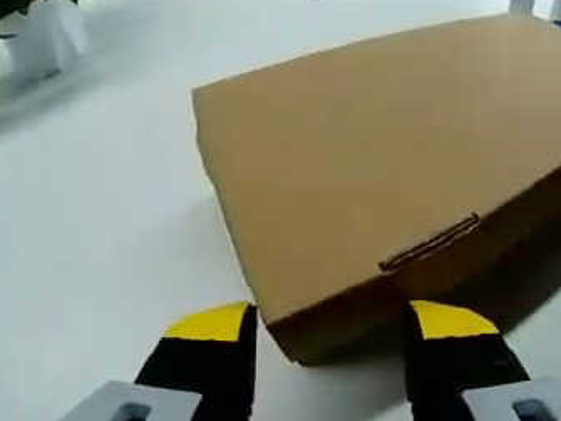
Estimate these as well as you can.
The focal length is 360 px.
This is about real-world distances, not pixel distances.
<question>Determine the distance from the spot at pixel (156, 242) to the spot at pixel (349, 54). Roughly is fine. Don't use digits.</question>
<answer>nineteen centimetres</answer>
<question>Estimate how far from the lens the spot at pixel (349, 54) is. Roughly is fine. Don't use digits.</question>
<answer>nineteen centimetres</answer>
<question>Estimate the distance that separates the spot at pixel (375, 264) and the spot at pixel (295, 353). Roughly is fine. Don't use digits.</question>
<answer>five centimetres</answer>
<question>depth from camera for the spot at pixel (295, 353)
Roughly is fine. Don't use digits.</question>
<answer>twelve centimetres</answer>
